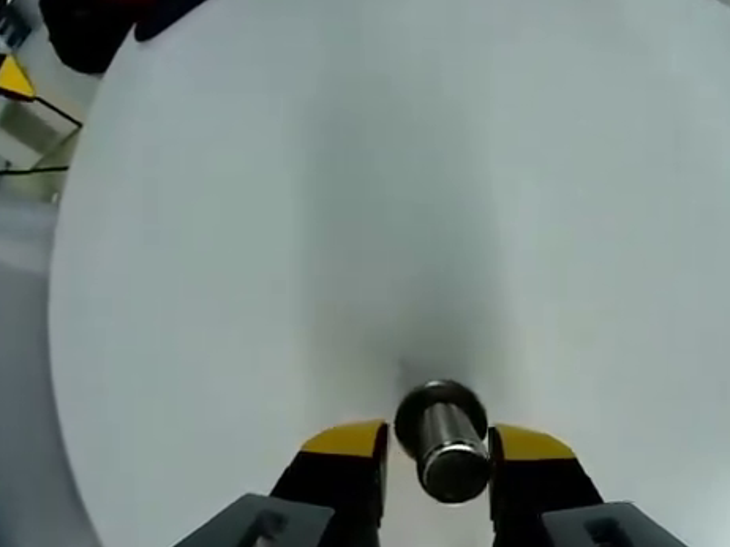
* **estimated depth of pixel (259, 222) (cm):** 16.4
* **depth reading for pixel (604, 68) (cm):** 15.2
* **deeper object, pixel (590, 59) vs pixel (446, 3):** pixel (446, 3)
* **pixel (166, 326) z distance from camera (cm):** 16.3
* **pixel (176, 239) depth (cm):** 17.2
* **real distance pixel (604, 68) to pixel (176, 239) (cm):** 29.1
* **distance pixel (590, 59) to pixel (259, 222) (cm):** 23.4
